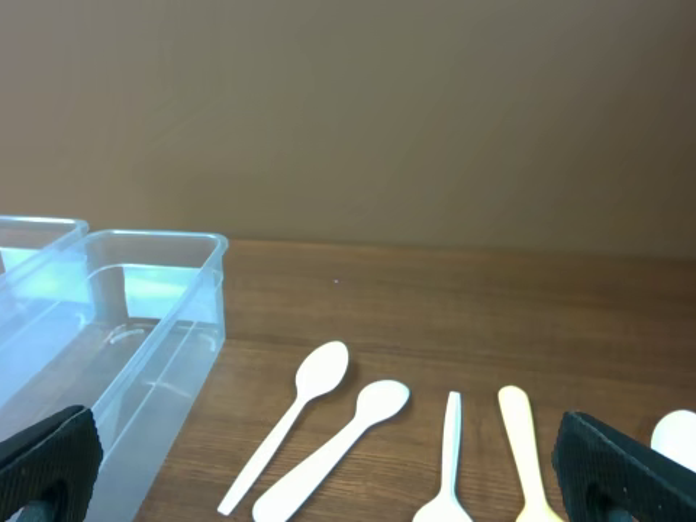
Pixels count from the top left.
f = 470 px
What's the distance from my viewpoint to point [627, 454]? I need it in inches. Approx. 3.0 in
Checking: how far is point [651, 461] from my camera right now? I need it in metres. Approx. 0.073 m
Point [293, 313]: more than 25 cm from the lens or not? Yes
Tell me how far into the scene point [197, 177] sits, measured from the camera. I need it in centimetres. Approx. 61.8 cm
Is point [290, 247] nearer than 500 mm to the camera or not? No
